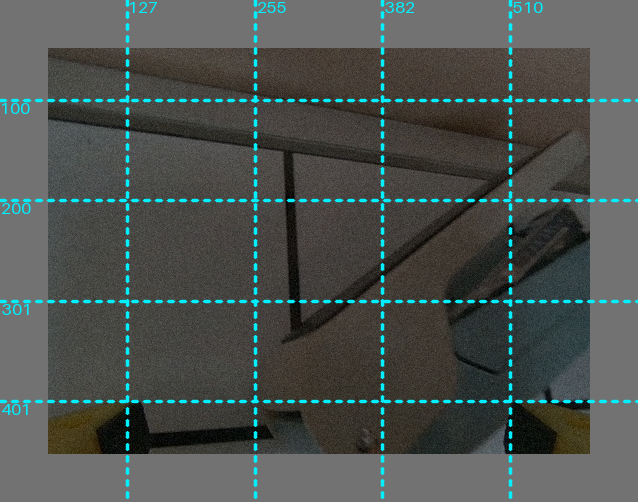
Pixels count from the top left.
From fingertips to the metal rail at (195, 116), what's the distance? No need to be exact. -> Measured from the fingertips, the metal rail at (195, 116) is 12 centimeters away.
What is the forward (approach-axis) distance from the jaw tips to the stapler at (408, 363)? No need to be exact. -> Measured along the approach axis, the fingertips are short of the stapler at (408, 363) by 1 centimeter.
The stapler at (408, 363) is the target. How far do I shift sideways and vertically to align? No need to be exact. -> Aiming the tool tip at the stapler at (408, 363) without moving forward requires 2 centimeters right and 1 centimeter up.
